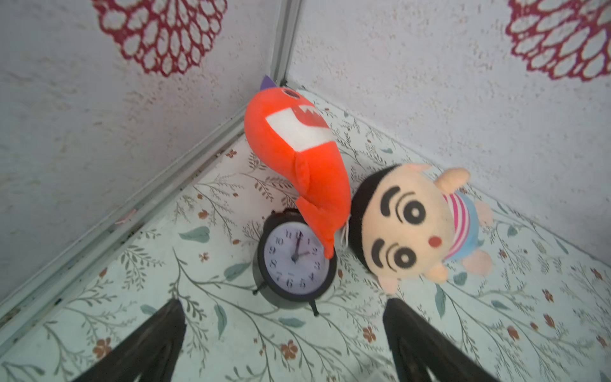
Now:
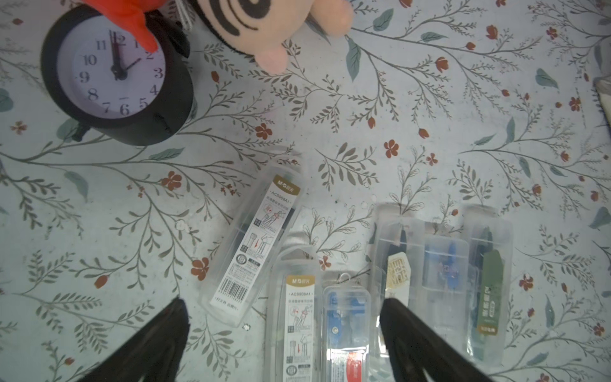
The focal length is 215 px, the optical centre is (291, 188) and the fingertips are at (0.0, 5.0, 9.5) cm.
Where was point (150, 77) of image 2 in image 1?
[311, 266]
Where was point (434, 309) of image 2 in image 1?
out of view
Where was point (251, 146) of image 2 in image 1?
[357, 345]
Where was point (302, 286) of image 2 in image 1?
out of view
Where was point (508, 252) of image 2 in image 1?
out of view
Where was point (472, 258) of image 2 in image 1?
out of view
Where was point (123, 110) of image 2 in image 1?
[288, 283]
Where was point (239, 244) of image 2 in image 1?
out of view
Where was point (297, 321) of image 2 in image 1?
out of view
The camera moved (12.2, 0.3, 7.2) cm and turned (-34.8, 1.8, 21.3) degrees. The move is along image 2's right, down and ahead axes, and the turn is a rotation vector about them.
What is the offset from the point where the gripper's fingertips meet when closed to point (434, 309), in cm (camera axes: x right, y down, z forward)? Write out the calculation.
Match in image 1: out of view, so can't triangulate
Depth by eye ≈ 18.7 cm
Right of the camera ≈ 12.6 cm
Down from the camera ≈ 9.9 cm
Offset = (right, down, depth) − fingertips = (12.6, 9.9, 18.7) − (0.0, 5.0, 9.5) = (12.6, 4.9, 9.2) cm
Is that point where the fingertips would close? no
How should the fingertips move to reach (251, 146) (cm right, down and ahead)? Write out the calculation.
Match in image 1: (357, 345)
Lens distortion: small
With the camera's turn undone = (357, 345) rotated by (34.8, -1.8, -21.3) degrees = (361, 169)
Shift in x = 361 − 251 = 110 px
Pixels from centre = 361 − 291 = 70 px
Depth = (focal length × move right − pixels from centre × move ahead) ÷ shift = (215 × 12.2 − 70 × 7.2) ÷ 110 = (2623 − 504) ÷ 110 = 2119 ÷ 110 = 19.3 cm
Right of the camera ≈ -3.6 cm
Down from the camera ≈ -3.5 cm
Offset = (right, down, depth) − fingertips = (-3.6, -3.5, 19.3) − (0.0, 5.0, 9.5) = (-3.6, -8.5, 9.8) cm
Is that point where the fingertips would close? no
